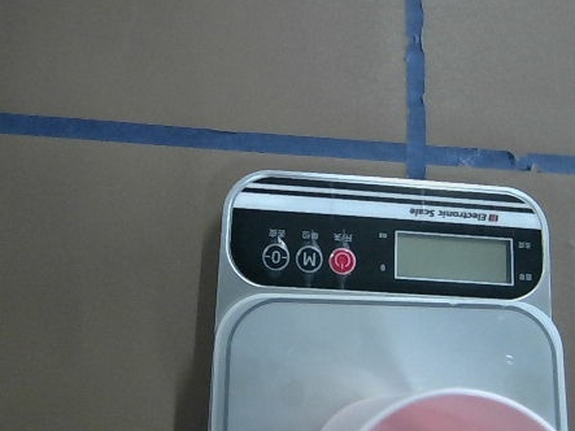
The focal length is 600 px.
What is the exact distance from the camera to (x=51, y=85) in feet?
0.94

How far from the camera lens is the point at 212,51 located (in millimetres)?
295

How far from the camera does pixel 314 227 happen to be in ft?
0.88

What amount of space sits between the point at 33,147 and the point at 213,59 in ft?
0.31

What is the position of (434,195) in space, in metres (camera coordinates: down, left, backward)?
(-0.009, -0.067, -0.276)

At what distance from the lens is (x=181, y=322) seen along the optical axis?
272mm

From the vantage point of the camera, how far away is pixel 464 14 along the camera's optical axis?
0.31 metres

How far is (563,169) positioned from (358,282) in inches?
4.92

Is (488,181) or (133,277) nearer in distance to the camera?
(133,277)

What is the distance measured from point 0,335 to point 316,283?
139 mm

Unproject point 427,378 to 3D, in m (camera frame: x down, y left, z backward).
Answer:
(0.072, -0.062, -0.266)

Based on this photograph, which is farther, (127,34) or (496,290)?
(127,34)

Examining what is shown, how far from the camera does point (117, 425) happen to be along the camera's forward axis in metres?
0.26

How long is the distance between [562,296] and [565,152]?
73mm

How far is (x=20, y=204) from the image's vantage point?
274 millimetres

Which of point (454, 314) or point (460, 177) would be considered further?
point (460, 177)

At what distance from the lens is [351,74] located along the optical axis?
0.986 ft

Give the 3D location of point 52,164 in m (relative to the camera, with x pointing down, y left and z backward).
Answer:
(-0.024, 0.108, -0.278)

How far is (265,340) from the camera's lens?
0.26 meters

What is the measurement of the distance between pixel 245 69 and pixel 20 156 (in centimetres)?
11.3

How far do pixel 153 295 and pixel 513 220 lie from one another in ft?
0.55
